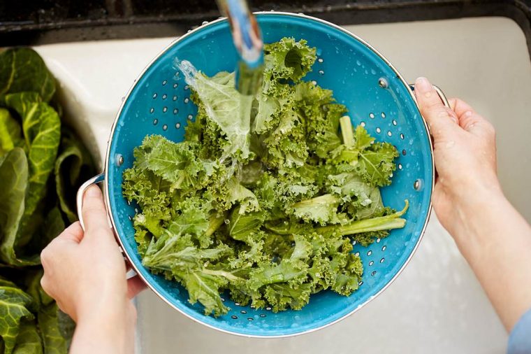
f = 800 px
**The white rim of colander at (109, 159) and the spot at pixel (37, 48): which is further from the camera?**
spot at pixel (37, 48)

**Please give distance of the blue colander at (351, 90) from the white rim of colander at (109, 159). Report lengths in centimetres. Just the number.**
22.7

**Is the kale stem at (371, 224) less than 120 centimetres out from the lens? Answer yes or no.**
yes

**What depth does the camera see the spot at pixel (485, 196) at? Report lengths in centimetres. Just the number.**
62.5

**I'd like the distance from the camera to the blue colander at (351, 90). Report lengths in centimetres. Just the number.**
72.0

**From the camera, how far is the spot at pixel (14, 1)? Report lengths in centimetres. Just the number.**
78.2

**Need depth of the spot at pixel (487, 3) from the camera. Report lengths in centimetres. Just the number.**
80.9

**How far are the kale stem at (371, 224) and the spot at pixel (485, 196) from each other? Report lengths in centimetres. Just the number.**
10.7

